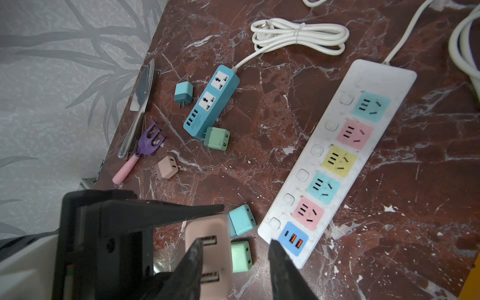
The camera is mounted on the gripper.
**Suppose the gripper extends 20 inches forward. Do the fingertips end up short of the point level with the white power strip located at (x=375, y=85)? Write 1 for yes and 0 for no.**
0

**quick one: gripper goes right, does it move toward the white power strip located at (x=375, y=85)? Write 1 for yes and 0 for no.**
1

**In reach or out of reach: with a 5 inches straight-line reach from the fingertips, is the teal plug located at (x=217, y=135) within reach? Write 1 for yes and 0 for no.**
0

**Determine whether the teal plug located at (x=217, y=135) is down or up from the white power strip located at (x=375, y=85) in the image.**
down

